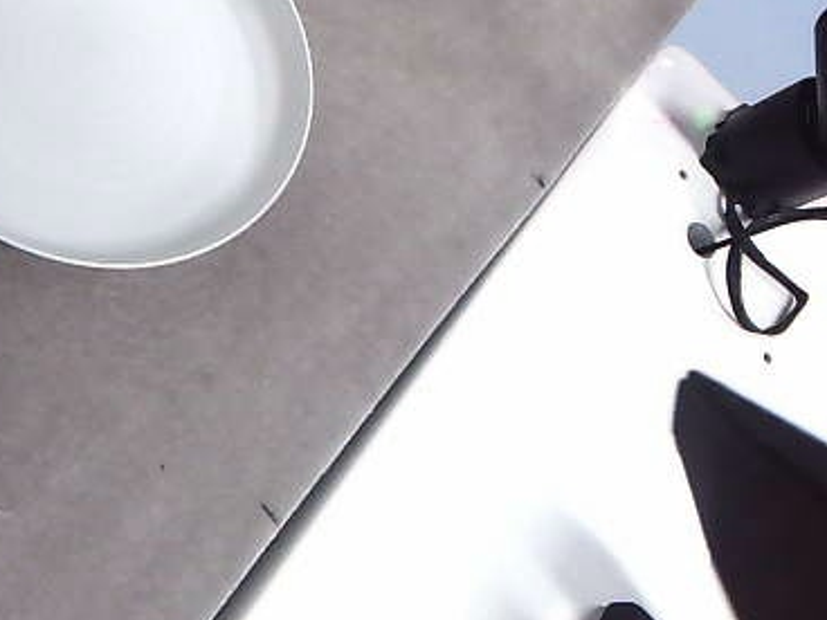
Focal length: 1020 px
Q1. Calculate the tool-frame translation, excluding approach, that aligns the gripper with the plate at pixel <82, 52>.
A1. Move the gripper 0.094 m to the left and 0.034 m down.

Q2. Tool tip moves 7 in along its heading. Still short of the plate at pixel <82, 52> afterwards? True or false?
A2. True.

